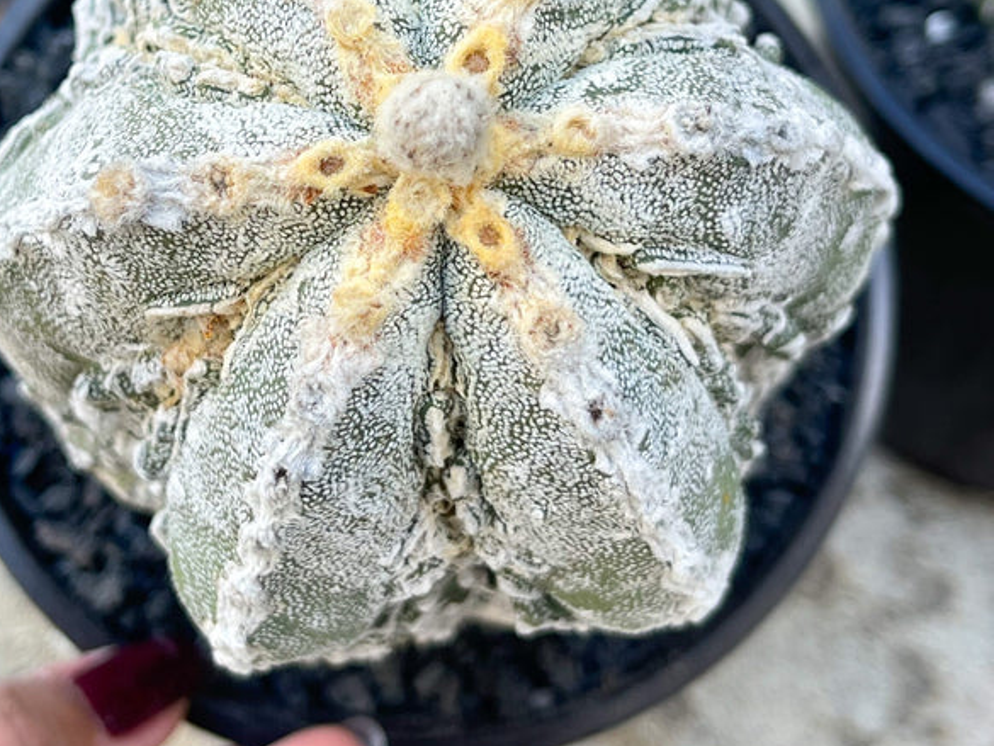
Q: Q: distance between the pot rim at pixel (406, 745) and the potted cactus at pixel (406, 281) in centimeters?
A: 9.5 centimetres
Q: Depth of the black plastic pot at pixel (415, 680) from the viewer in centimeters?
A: 30.3 centimetres
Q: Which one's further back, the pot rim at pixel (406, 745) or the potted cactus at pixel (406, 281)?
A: the pot rim
